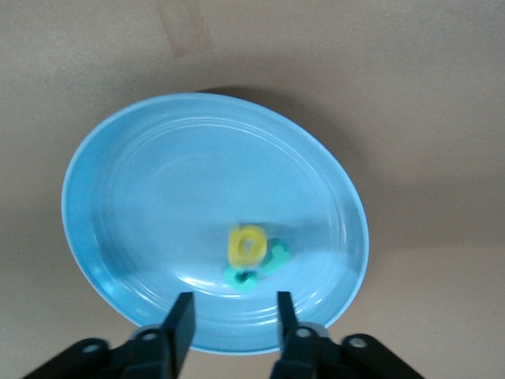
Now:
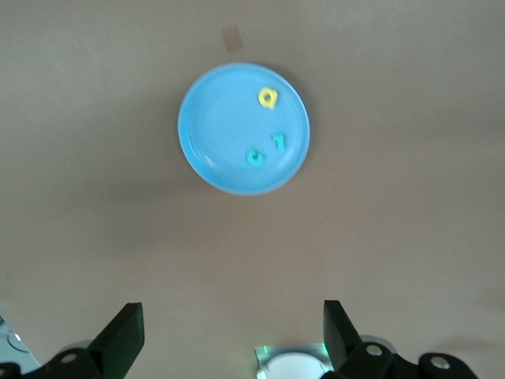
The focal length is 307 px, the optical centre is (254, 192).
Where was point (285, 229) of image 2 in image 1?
out of view
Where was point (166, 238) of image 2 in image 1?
out of view
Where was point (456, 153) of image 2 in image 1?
out of view
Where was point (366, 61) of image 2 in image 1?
out of view
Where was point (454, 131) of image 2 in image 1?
out of view
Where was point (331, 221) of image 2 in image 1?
out of view
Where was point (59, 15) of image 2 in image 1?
out of view
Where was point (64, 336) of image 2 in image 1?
out of view
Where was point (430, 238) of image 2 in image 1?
out of view
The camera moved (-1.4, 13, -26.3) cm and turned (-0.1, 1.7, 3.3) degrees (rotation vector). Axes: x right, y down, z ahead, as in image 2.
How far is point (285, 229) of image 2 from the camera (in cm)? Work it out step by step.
Same point in image 1: out of view, so can't triangulate
Estimated depth: about 55.7 cm
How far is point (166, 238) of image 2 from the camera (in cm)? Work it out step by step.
Same point in image 1: out of view, so can't triangulate
Estimated depth: about 58.4 cm
